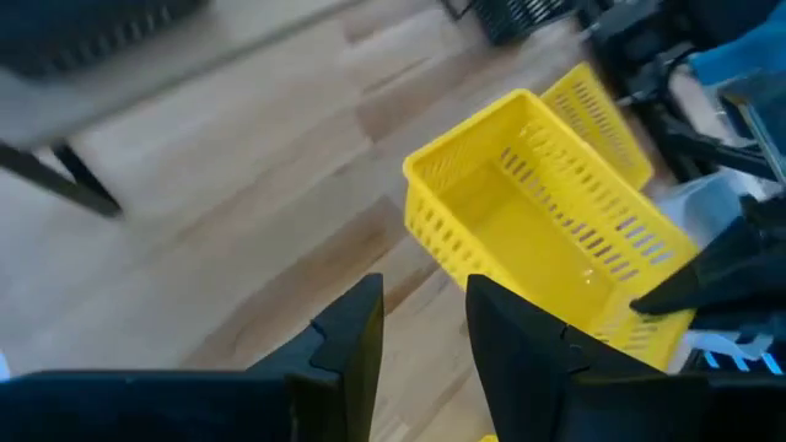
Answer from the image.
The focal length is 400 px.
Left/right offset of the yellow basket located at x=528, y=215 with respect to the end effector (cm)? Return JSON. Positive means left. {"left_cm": -9.0}
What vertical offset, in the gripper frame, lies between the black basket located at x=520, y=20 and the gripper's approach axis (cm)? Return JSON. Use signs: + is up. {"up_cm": 12.1}
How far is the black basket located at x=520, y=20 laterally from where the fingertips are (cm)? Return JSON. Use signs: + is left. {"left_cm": -13.0}
